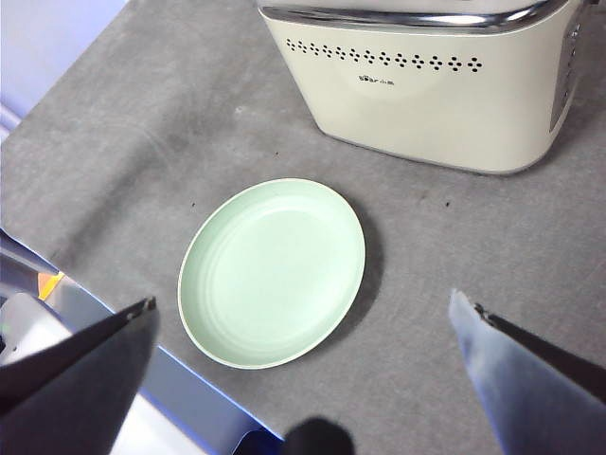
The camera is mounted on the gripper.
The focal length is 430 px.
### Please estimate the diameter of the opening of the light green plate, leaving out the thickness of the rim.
189 millimetres

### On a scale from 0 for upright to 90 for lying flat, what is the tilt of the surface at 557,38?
1 deg

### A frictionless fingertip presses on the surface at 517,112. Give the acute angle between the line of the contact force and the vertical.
90 deg

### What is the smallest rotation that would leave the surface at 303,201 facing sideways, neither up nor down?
56 deg

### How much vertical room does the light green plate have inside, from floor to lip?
22 millimetres

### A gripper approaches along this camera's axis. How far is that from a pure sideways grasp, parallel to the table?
54 deg

